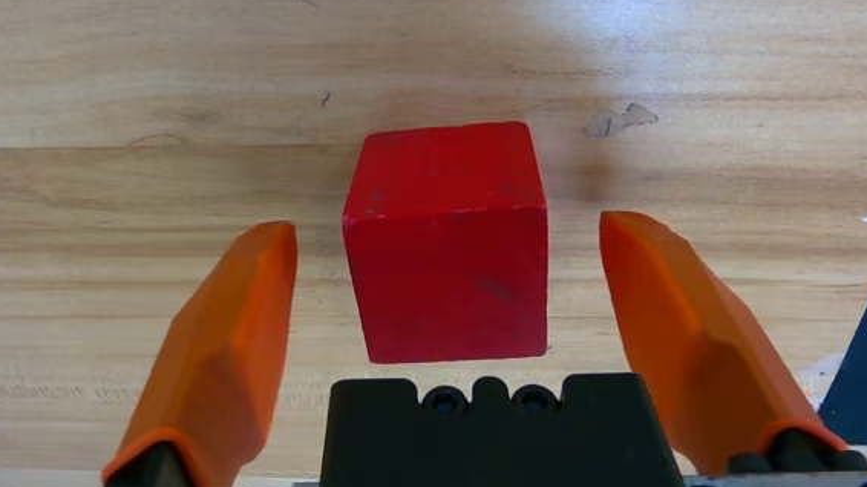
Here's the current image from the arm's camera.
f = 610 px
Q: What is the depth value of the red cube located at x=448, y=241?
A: 10.9 cm
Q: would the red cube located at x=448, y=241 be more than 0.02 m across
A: yes
